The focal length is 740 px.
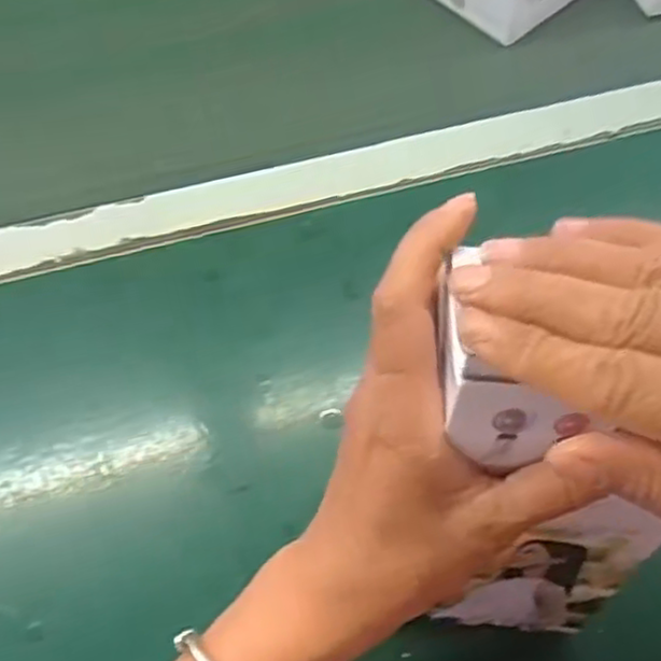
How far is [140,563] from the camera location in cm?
37.2

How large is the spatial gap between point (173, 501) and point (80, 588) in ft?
0.201

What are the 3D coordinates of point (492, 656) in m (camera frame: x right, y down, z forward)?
(0.110, 0.222, 0.497)

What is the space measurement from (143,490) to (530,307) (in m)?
0.260

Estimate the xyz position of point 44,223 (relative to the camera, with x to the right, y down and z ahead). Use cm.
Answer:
(-18.3, -6.8, 47.9)

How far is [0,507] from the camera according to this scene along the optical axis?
38.3 cm

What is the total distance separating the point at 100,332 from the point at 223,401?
0.084 m

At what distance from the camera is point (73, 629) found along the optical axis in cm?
36.0

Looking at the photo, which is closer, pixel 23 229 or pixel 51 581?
pixel 51 581

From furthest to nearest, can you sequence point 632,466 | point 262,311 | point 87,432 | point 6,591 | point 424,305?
1. point 262,311
2. point 87,432
3. point 6,591
4. point 424,305
5. point 632,466

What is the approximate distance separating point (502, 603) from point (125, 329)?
0.253m

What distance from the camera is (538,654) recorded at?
490 mm

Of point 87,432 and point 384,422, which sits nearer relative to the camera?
point 384,422

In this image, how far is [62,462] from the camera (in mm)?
396

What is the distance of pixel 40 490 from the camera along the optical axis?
388 millimetres

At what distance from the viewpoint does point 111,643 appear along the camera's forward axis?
0.358 m

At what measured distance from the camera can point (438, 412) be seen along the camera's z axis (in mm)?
227

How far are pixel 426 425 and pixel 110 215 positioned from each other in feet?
1.055

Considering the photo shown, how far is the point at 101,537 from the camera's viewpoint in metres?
0.378

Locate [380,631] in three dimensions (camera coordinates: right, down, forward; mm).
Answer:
(17, 100, 242)

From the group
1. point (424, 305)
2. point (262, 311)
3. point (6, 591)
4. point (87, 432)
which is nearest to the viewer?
point (424, 305)

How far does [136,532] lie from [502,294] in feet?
0.841
